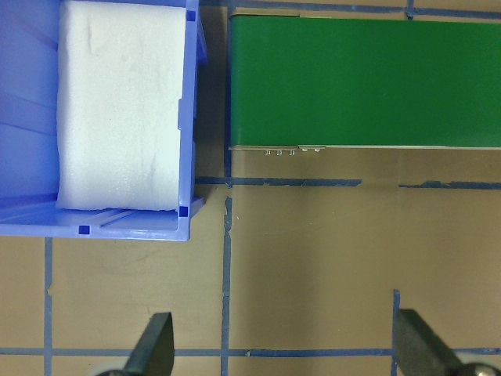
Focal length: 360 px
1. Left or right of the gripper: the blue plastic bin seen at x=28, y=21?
left
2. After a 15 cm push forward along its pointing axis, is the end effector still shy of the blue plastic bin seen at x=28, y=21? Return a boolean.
true
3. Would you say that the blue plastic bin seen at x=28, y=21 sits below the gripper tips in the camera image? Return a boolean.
false
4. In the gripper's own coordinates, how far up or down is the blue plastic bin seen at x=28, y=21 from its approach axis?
21.2 cm up
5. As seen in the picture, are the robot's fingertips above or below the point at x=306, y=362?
above
